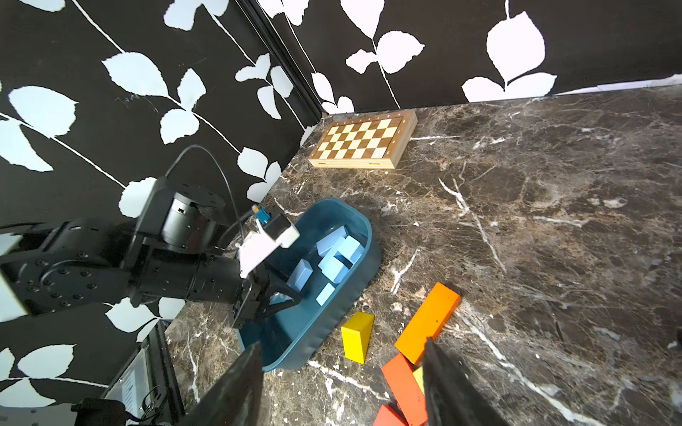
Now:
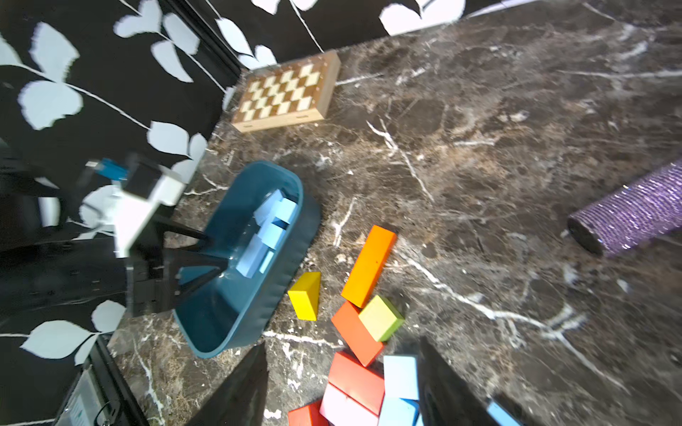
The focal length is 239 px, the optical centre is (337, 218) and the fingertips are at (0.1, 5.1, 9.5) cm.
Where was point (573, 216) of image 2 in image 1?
out of view
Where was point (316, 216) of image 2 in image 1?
[377, 259]
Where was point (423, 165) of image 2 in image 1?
[497, 232]
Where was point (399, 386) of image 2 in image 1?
out of view
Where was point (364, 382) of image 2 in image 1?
out of view
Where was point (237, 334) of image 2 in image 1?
[287, 358]
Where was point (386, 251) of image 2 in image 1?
[448, 312]
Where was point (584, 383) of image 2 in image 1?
out of view
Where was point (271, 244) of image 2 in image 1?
[331, 276]
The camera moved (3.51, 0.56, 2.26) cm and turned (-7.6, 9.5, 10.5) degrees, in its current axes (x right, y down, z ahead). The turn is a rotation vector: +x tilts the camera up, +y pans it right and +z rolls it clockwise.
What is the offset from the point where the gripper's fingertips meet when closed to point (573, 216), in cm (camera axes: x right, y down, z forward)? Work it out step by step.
Same point in image 1: out of view, so can't triangulate
Depth by eye ≈ 19.6 cm
Right of the camera = (x − centre x) × depth ÷ focal length = (573 − 337) × 19.6 ÷ 239 = 19.4 cm
Down from the camera = (y − centre y) × depth ÷ focal length = (216 − 218) × 19.6 ÷ 239 = -0.2 cm
From the fingertips = (right, down, depth) − fingertips = (19.4, -0.2, 19.6) − (0.1, 5.1, 9.5) = (19.3, -5.3, 10.1) cm
Is that point where the fingertips would close? no
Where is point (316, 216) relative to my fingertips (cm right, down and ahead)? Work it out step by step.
Same point in image 1: (377, 259)
Lens distortion: small
With the camera's turn undone = (377, 259) rotated by (7.6, -9.5, -10.5) degrees = (341, 222)
Disparity in x = 341 − 316 = 25 px
Pixels from centre = 341 − 337 = 4 px
Depth = (focal length × move right − pixels from centre × move ahead) ÷ disparity = (239 × 3.51 − 4 × 2.26) ÷ 25 = (838.89 − 9.04) ÷ 25 = 829.85 ÷ 25 = 33.2 cm
Right of the camera = (x − centre x) × depth ÷ focal length = (316 − 337) × 33.2 ÷ 239 = -2.9 cm
Down from the camera = (y − centre y) × depth ÷ focal length = (216 − 218) × 33.2 ÷ 239 = -0.3 cm
From the fingertips = (right, down, depth) − fingertips = (-2.9, -0.3, 33.2) − (0.1, 5.1, 9.5) = (-3.0, -5.4, 23.7) cm
Is that point where the fingertips would close? no
